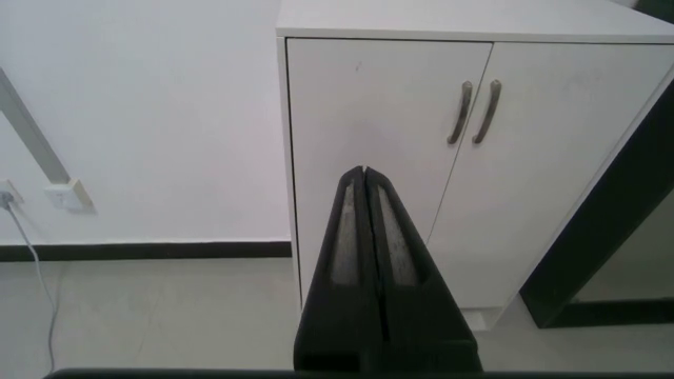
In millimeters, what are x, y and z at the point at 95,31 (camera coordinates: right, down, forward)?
(-395, -269, 565)

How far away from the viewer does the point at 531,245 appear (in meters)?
0.611

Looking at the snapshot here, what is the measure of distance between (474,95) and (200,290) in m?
0.791

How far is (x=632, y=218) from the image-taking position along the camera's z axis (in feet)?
1.894

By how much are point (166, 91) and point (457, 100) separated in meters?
0.517

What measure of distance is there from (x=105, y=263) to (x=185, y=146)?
1.542 feet

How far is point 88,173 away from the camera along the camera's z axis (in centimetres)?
74.7

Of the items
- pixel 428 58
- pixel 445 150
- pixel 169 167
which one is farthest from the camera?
pixel 169 167

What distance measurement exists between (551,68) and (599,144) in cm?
15.9

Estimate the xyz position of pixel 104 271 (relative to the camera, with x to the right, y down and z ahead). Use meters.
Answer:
(-0.612, 0.205, 0.912)

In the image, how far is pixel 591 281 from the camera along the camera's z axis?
0.751 metres

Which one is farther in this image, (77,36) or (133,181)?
(133,181)

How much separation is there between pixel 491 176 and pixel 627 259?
0.458 m

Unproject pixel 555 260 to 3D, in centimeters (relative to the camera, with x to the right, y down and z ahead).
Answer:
(49.8, 15.1, 77.2)

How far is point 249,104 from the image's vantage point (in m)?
0.662

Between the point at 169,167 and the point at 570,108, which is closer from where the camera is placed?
the point at 570,108

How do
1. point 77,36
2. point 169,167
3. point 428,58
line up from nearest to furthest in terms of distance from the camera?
1. point 428,58
2. point 77,36
3. point 169,167

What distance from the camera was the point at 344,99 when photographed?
39.4 cm

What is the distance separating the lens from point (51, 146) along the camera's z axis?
70.2 cm

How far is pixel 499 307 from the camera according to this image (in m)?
0.769

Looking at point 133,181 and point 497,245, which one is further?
point 133,181

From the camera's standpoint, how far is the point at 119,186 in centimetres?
77.8

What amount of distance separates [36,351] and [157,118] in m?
0.611
